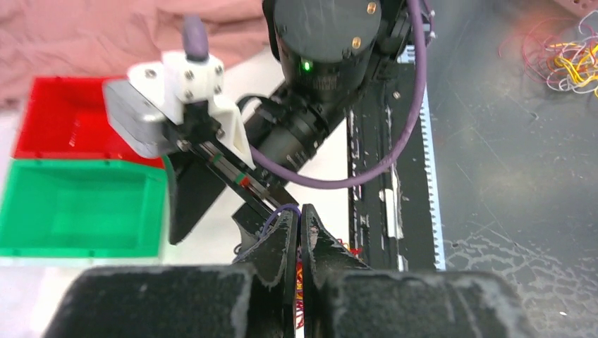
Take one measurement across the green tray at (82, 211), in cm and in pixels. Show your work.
Actual size ≈ 12.0 cm
Opposite edges: (83, 161), (83, 257)
Size in the image = 257 − 161 = 96 px
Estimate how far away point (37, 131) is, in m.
0.411
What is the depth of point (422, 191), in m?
0.455
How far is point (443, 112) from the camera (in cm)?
48.9
